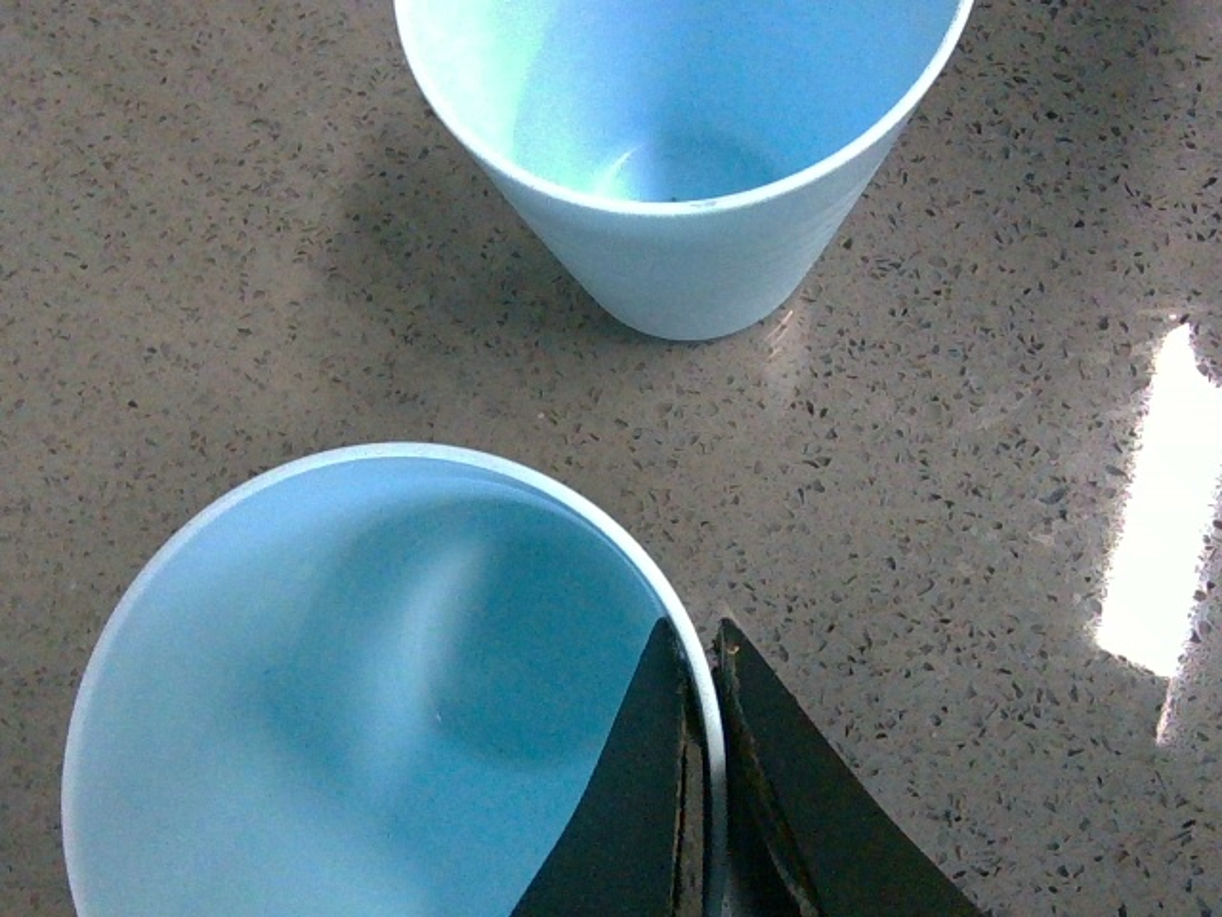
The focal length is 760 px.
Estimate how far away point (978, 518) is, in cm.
16.5
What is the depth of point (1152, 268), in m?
0.170
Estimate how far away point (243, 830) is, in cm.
11.1
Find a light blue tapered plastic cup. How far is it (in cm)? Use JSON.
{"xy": [354, 688], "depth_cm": 14.4}
